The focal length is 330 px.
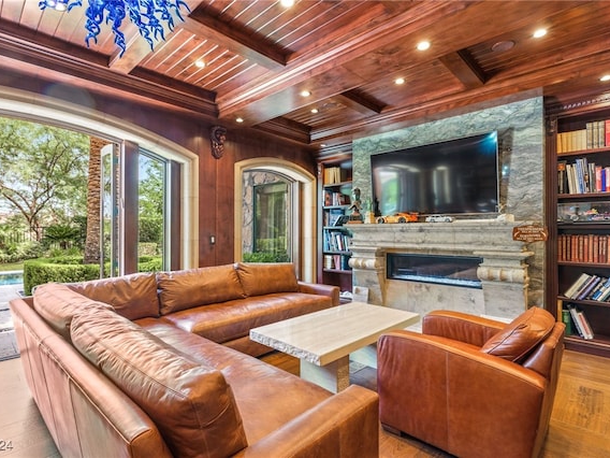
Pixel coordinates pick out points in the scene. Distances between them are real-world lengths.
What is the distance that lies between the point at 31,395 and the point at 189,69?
3057mm

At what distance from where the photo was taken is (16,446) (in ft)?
5.95

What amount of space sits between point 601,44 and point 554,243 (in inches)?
71.7

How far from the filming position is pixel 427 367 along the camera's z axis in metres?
1.75

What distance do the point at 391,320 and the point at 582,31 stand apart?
269cm

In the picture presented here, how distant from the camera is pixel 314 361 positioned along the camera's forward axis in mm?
1871

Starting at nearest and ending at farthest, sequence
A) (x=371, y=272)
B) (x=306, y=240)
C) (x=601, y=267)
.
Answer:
(x=601, y=267) → (x=371, y=272) → (x=306, y=240)

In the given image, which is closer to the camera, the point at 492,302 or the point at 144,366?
the point at 144,366

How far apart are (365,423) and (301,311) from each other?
7.37 ft

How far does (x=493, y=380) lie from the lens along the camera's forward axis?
1.56m

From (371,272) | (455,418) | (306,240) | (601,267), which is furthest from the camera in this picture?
(306,240)

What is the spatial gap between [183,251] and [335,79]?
2.75m

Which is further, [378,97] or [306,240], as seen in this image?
[306,240]

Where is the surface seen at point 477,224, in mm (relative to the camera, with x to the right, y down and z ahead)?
(1846, -53, 3621)

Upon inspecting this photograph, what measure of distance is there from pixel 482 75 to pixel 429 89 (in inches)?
21.0

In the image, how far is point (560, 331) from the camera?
1.75m

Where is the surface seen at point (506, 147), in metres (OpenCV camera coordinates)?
(2.20, -0.89, 3.70)

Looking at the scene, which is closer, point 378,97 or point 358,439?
point 358,439

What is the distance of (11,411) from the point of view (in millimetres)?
2150

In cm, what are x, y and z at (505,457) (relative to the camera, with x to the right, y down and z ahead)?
(92, 105, 155)

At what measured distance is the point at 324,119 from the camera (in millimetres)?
4670

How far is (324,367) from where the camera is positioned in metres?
2.15

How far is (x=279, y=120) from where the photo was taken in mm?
4690
